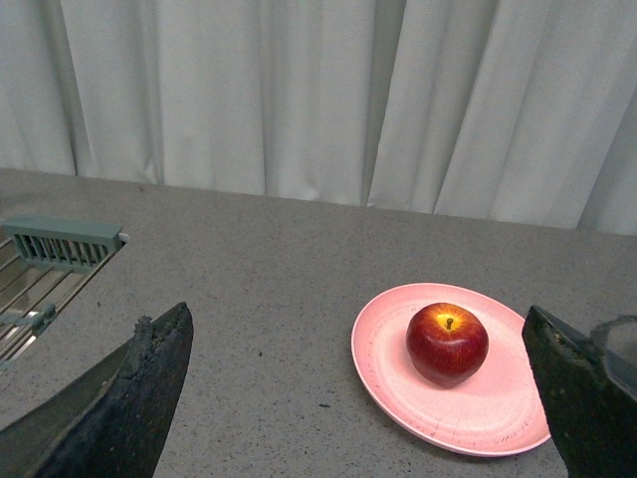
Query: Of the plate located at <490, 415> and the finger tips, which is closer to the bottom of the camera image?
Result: The plate located at <490, 415>
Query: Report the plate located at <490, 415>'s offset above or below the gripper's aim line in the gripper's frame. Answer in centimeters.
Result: 28.0 cm down
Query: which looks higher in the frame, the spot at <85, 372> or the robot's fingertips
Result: The robot's fingertips
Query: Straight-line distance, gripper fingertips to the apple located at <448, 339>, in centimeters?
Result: Approximately 31.6 cm
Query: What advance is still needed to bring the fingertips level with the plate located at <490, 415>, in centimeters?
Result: Approximately 17.8 cm
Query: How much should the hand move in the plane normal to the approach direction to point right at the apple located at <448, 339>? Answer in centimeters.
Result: 11.7 cm right, 20.6 cm down
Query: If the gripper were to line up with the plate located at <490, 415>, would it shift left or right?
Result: Right
